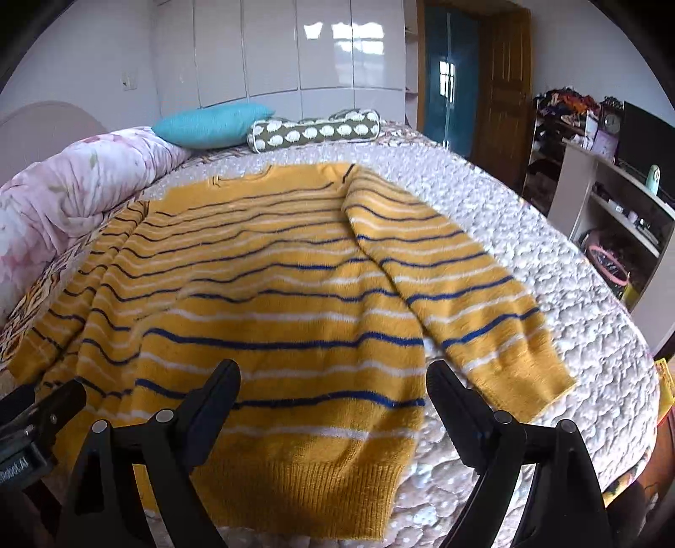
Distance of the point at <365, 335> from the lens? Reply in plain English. The camera is separated from the point at <365, 335> by 16.5 cm.
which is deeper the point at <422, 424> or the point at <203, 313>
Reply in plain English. Between the point at <422, 424> and the point at <203, 313>, the object deeper in the scene is the point at <203, 313>.
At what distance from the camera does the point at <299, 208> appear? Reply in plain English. The depth of the point at <299, 208> is 32.9 cm.
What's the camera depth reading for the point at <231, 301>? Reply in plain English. Looking through the camera, the point at <231, 301> is about 18.5 cm away.
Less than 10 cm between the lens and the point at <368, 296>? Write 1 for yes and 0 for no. 0
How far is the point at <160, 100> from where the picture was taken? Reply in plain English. From where the picture was taken, the point at <160, 100> is about 143.5 cm away.
